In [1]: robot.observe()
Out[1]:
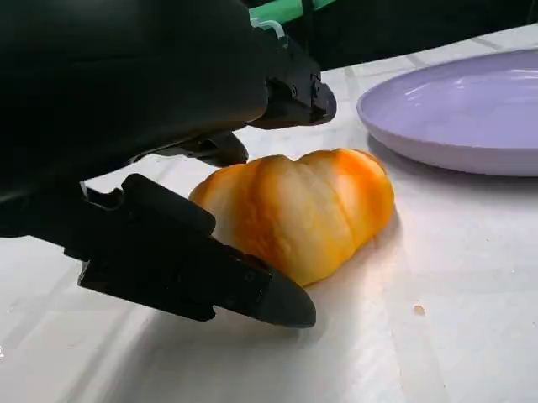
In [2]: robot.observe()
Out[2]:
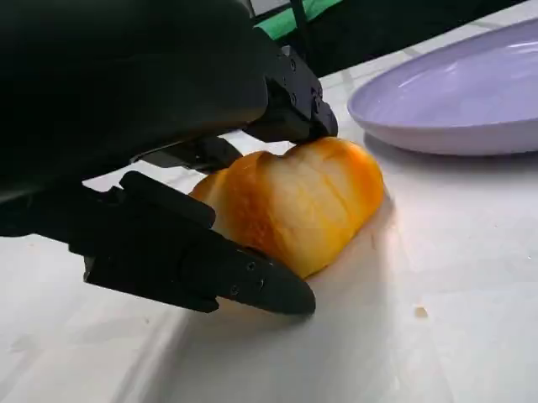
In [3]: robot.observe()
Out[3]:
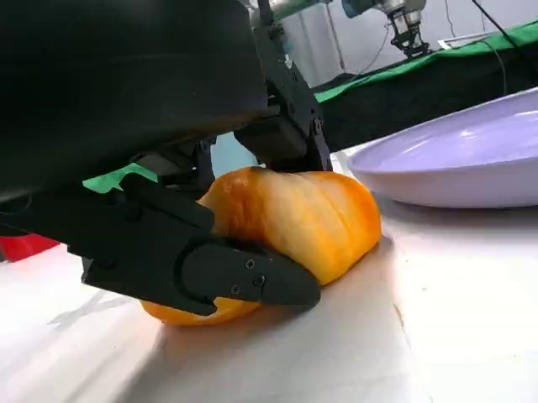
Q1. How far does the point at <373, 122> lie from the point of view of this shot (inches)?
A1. 29.8

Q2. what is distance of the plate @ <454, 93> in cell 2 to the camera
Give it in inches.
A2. 9.7

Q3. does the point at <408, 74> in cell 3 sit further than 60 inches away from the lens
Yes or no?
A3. no

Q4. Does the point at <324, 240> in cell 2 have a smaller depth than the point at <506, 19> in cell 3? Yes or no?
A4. yes

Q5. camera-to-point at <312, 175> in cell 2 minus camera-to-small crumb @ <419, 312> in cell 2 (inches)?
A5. 0.9

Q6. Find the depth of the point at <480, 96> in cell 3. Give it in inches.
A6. 28.0

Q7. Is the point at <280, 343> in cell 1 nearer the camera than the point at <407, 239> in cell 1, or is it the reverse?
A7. point at <280, 343> in cell 1

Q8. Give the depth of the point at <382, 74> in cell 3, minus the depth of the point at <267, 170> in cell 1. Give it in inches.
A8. 23.5

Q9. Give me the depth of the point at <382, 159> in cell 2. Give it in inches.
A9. 8.0

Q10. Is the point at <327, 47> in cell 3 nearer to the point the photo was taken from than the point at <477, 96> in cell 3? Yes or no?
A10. no

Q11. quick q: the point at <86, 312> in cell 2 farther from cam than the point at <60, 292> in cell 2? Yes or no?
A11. no

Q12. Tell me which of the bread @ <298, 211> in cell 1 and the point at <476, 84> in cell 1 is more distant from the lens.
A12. point at <476, 84> in cell 1

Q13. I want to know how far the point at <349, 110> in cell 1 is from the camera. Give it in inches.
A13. 12.7

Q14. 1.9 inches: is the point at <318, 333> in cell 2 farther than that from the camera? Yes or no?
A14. yes

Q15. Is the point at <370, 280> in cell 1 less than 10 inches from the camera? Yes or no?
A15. yes

